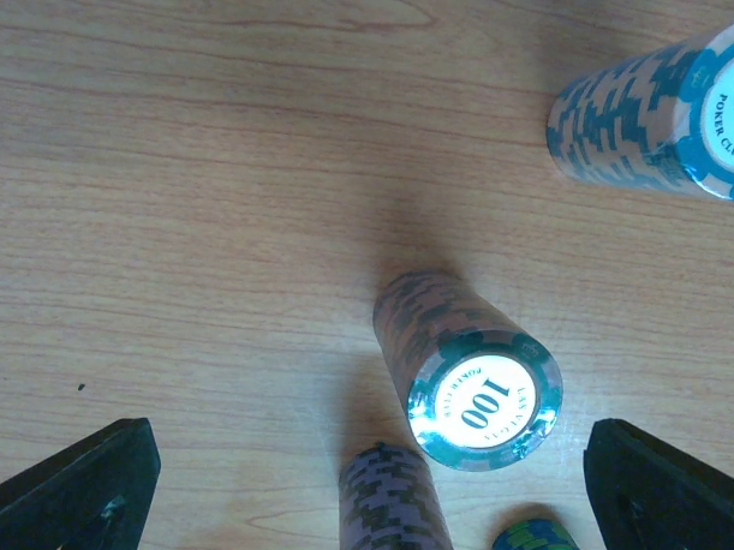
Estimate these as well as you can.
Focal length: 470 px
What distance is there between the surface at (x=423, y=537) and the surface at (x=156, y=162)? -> Roughly 152 mm in a straight line.
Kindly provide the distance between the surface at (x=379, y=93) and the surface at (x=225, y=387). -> 123 mm or so.
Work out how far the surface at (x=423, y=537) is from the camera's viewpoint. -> 146 mm from the camera.
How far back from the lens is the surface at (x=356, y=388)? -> Close to 186 mm.
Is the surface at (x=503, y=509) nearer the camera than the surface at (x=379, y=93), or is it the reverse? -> It's the surface at (x=379, y=93).
